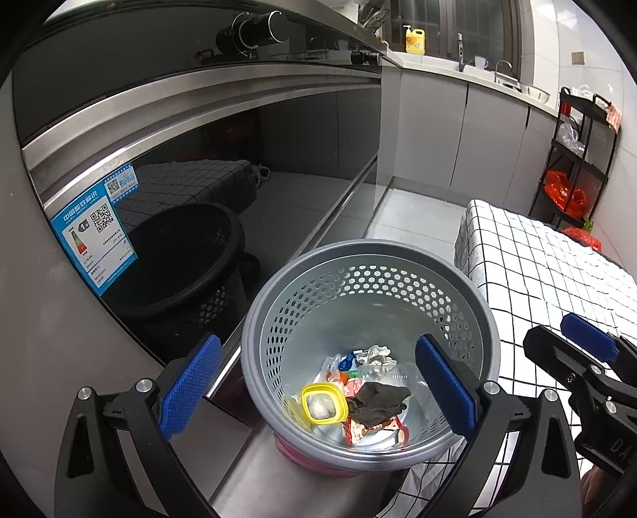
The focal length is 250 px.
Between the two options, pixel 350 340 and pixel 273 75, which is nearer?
pixel 273 75

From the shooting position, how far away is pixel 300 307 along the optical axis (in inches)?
12.92

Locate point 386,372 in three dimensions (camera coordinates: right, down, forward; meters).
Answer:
(0.127, 0.197, 0.415)

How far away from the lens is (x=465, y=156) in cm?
105.8

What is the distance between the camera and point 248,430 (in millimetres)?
426

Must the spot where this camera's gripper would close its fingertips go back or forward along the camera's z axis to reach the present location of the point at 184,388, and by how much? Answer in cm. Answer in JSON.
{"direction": "back", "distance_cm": 6.3}

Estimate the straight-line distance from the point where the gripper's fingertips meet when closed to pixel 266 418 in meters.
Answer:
0.104

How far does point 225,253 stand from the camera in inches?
10.25

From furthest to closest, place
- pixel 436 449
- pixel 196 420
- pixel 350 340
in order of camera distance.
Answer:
pixel 350 340, pixel 196 420, pixel 436 449

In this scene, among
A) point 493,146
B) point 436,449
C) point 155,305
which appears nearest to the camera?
point 436,449

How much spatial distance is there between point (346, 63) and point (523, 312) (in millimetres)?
546

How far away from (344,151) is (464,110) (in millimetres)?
957

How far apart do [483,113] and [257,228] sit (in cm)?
130.0

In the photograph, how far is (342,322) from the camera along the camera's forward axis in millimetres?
396

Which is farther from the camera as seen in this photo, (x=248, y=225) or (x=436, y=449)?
(x=248, y=225)

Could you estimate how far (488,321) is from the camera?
0.209m

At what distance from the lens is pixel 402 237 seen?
1.059m

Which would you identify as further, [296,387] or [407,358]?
[407,358]

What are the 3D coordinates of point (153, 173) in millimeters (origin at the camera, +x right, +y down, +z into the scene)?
(-124, -70, 143)

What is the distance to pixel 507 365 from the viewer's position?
0.195m

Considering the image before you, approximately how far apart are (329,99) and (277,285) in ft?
1.114

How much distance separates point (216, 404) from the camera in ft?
0.960

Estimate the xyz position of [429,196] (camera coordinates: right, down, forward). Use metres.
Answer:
(0.670, -0.424, 1.322)

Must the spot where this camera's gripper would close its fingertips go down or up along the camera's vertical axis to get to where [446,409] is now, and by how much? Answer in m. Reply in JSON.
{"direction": "down", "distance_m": 0.020}

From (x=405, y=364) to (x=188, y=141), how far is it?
0.458 m

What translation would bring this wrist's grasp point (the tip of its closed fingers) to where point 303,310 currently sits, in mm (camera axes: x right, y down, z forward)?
(-20, 26, 208)

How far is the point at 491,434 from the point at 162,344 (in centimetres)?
25.4
